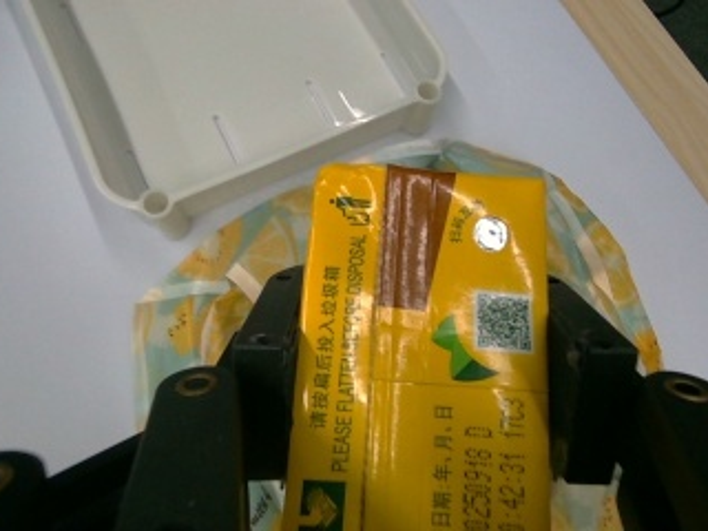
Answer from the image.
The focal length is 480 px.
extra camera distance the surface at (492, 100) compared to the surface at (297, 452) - 25cm
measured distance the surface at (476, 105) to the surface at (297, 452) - 30cm
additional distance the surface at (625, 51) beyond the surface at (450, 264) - 29cm
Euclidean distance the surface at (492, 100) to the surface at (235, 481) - 32cm
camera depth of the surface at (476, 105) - 32cm
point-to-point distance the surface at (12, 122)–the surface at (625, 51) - 43cm
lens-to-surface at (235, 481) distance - 5cm
